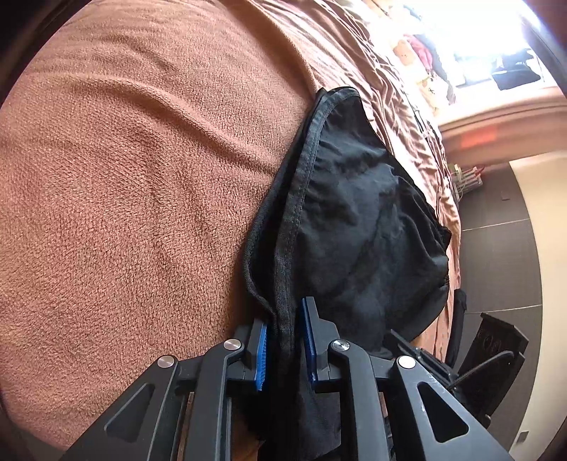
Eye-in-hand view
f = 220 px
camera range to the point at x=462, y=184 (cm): 131.8
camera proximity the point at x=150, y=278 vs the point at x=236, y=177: point at x=150, y=278
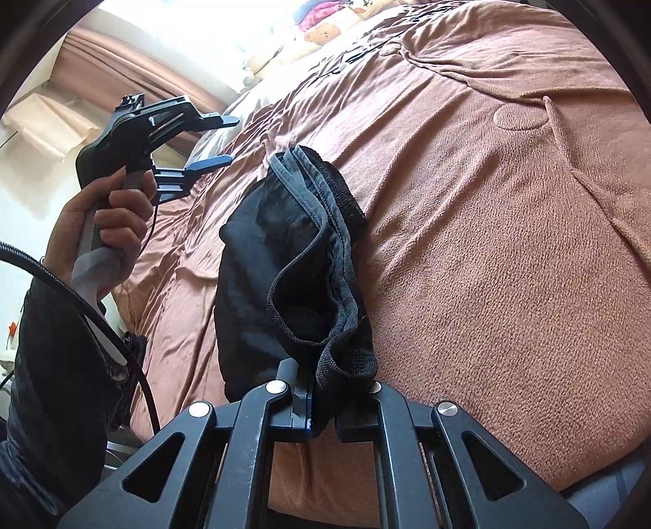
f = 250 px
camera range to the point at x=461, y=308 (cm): 12.4
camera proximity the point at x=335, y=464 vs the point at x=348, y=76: point at x=335, y=464
